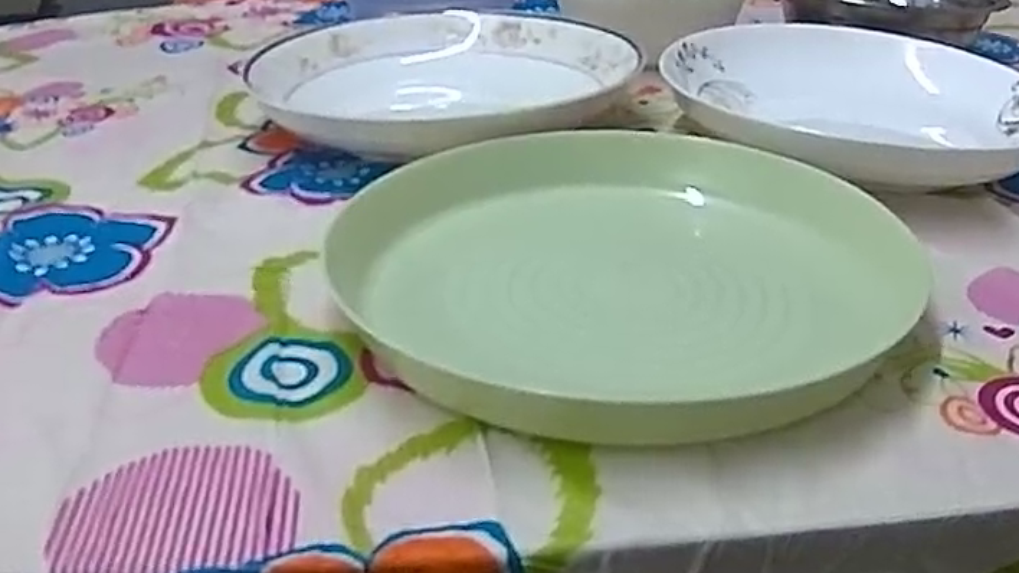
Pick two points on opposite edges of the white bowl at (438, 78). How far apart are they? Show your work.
True size ≈ 17.1 cm
Edges: (261, 104), (638, 58)
Apparent size = √((638 - 261)² + (104 - 58)²) = 380 px
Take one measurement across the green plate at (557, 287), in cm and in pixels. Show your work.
True size ≈ 17.9 cm
Edges: (331, 288), (930, 288)
Apparent size = 930 - 331 = 599 px
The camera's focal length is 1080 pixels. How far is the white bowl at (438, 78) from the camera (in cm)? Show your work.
Depth = focal length · true size / apparent size = 1080 · 17.1 / 380 = 48.6 cm
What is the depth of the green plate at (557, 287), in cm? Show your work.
Depth = focal length · true size / apparent size = 1080 · 17.9 / 599 = 32.3 cm
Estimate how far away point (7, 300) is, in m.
0.329
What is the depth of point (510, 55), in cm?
51.9
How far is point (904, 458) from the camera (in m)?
0.264
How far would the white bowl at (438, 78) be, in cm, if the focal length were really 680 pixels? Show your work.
Depth = focal length · true size / apparent size = 680 · 17.1 / 380 = 30.6 cm
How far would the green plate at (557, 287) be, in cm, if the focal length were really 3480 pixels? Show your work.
Depth = focal length · true size / apparent size = 3480 · 17.9 / 599 = 104.0 cm
